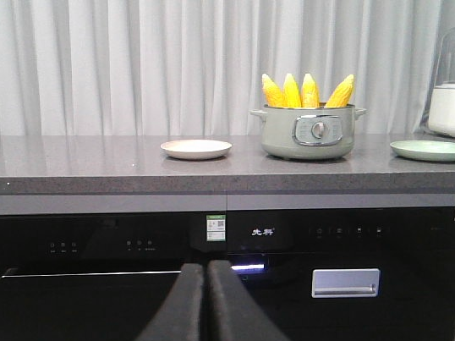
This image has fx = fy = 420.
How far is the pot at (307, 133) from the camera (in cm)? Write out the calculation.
True span ≈ 12.2 cm
Opposite edges: (307, 108), (308, 159)
Span in pixels = √((308 − 307)² + (159 − 108)²) = 51 px
Distance from the camera = focal length × true span / span in pixels = 420 × 12.2 / 51 = 100.5 cm
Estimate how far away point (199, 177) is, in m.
0.93
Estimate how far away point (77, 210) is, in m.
0.94
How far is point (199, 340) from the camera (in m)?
0.08
